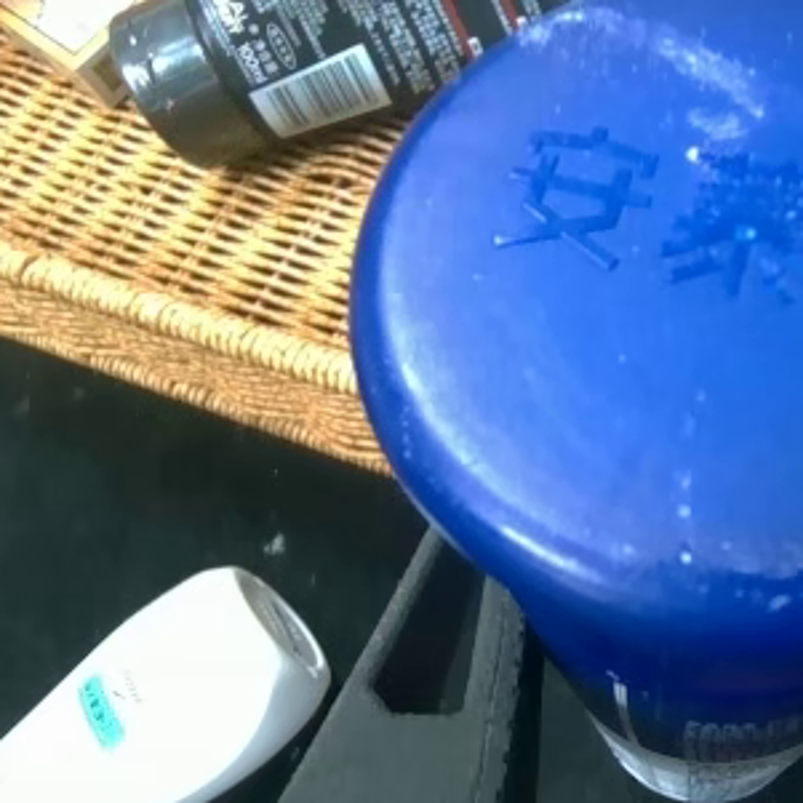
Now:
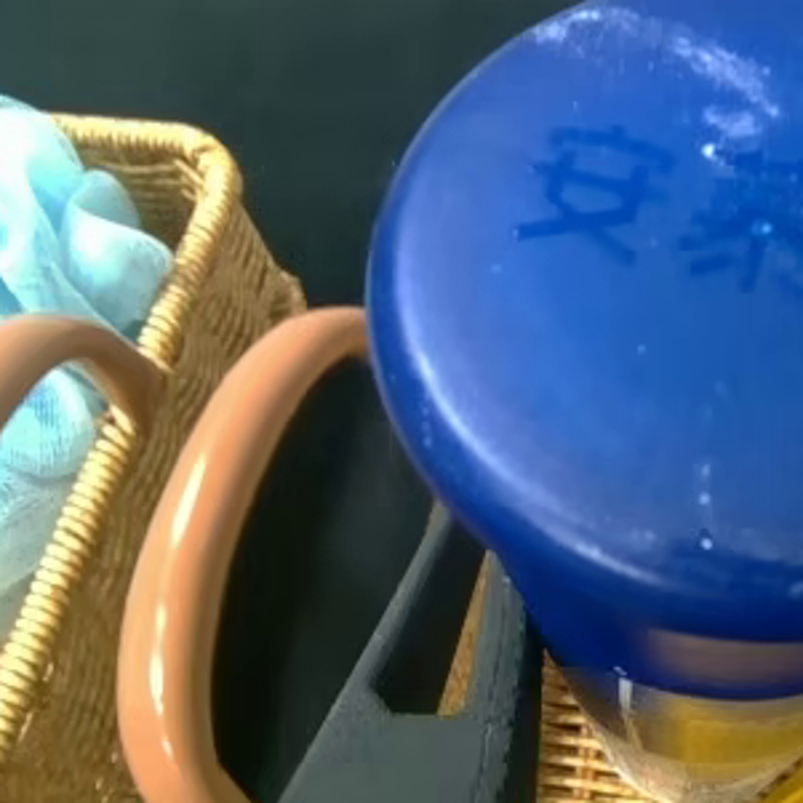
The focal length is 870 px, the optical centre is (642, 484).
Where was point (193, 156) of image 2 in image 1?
out of view
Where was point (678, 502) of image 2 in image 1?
moved
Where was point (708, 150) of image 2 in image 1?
moved
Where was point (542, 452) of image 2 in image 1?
moved
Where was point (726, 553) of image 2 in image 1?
moved
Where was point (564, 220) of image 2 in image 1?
moved
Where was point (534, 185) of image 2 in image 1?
moved
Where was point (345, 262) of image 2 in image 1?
out of view
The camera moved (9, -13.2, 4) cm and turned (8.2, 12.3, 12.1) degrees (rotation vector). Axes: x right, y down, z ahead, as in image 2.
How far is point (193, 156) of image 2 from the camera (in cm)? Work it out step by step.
Same point in image 1: out of view, so can't triangulate
Depth ≈ 22.7 cm
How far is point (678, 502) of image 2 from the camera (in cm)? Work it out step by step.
Same point in image 1: it moved, so can't triangulate
Depth ≈ 5.3 cm
